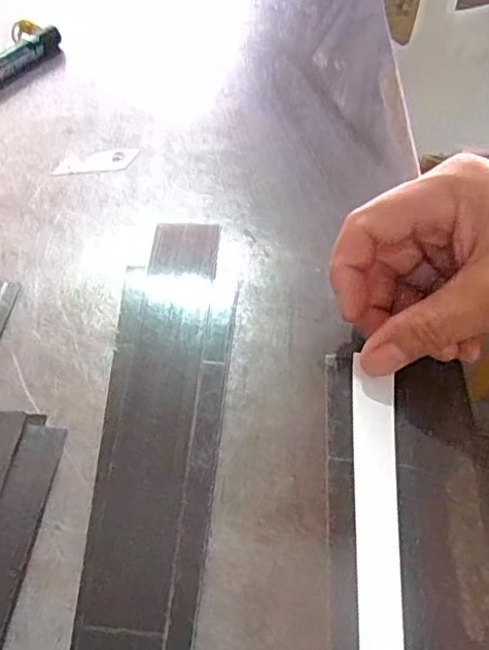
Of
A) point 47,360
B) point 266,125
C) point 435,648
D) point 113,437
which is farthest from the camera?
point 266,125

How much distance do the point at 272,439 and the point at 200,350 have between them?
0.053 m

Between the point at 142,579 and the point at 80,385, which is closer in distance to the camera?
the point at 142,579

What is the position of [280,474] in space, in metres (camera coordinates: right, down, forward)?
(0.014, 0.058, 0.232)

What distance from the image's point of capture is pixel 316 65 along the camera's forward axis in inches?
16.49

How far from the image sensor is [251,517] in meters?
0.222

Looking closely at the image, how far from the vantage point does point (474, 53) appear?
3.696ft

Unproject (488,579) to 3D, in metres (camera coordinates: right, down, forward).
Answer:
(0.084, 0.088, 0.210)

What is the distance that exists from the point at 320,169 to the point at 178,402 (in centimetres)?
17.8

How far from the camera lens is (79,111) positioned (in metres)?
0.388

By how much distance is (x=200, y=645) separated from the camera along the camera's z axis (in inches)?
7.64

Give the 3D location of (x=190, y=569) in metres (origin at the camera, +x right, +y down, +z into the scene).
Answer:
(-0.019, 0.087, 0.209)

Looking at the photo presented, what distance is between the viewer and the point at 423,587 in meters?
0.208

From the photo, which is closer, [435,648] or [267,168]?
[435,648]

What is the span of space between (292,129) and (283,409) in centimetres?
20.2

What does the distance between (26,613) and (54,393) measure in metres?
0.089

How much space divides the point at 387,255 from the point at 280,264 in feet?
0.202

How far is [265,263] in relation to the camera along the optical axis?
30.3cm

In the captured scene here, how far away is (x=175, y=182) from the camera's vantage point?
344 mm

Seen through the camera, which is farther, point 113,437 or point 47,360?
point 47,360

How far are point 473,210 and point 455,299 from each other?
1.31 inches

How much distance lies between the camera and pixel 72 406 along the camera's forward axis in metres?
0.250

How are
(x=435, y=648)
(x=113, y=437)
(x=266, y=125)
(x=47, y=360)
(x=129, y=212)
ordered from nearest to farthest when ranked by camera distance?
(x=435, y=648) → (x=113, y=437) → (x=47, y=360) → (x=129, y=212) → (x=266, y=125)
